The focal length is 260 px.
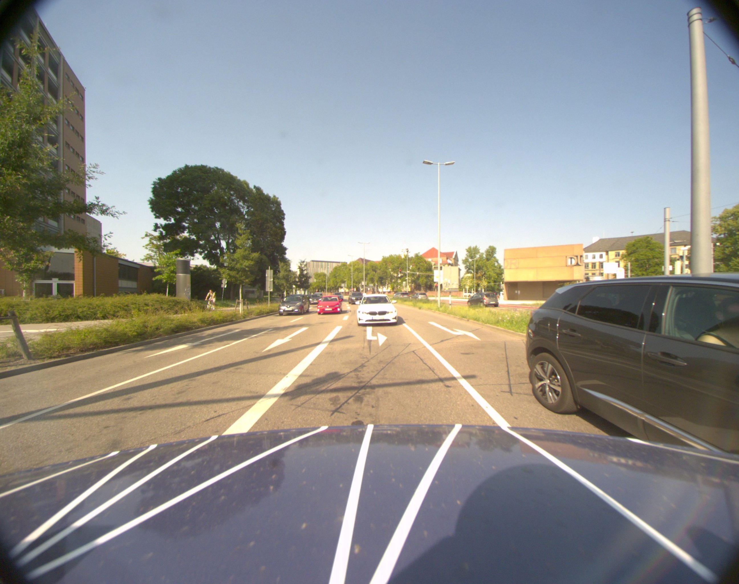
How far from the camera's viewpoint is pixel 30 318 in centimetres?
1313

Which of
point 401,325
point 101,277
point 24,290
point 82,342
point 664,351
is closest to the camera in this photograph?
point 664,351

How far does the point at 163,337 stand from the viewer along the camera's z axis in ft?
32.0

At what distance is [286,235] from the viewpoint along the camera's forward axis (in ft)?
127

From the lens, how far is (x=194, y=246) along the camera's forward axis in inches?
1341

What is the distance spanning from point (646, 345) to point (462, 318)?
35.4ft

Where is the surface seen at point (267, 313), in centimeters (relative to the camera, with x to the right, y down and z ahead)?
(-807, 143, 2012)

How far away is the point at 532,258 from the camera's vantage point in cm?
3610

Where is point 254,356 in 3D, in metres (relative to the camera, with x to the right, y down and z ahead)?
(-3.24, 1.70, 7.22)

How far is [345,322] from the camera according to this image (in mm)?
14415

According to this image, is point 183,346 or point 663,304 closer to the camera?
point 663,304

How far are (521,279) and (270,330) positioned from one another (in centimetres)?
3595

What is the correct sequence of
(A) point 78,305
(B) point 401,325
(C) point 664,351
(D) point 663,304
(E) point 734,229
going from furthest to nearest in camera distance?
(E) point 734,229, (A) point 78,305, (B) point 401,325, (C) point 664,351, (D) point 663,304

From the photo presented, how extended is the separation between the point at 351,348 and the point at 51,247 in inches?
305

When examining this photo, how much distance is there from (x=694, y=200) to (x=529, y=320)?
5008 mm

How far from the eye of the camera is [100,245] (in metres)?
7.52

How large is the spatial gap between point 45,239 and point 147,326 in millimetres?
4247

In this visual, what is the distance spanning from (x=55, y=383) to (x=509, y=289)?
148 ft

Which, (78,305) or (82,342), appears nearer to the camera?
(82,342)

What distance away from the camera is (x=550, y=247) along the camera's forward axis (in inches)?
1382

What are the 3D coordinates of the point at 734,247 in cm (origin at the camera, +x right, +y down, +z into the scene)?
(7418, -961, 5297)

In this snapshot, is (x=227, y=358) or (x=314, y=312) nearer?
(x=227, y=358)

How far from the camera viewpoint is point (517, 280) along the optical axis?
3699 cm
